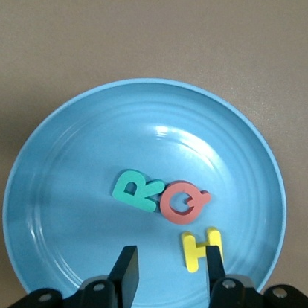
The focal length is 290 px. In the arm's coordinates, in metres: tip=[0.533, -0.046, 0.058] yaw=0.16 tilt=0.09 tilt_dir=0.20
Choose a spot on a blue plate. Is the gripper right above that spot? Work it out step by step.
Blue plate: pixel (47, 198)
Going straight down, the gripper lands at: (169, 224)
Gap right in the image ~ -0.087 m
Gap up in the image ~ 0.024 m
Image right, in the arm's axes = (cos(yaw), sin(yaw)) = (cos(0.16), sin(0.16)) = (0.987, 0.159)
Image up, in the arm's axes = (-sin(yaw), cos(yaw)) = (-0.159, 0.987)
Move = gap right * image right + gap up * image up = -0.087 * (0.987, 0.159) + 0.024 * (-0.159, 0.987) = (-0.090, 0.010) m
Goal = tip + move = (0.533, -0.046) + (-0.090, 0.010) = (0.443, -0.036) m
Distance to move = sqrt((-0.090)**2 + 0.010**2) = 0.091 m
Lined up (within 0.02 m)? 0.091 >= 0.02, so no
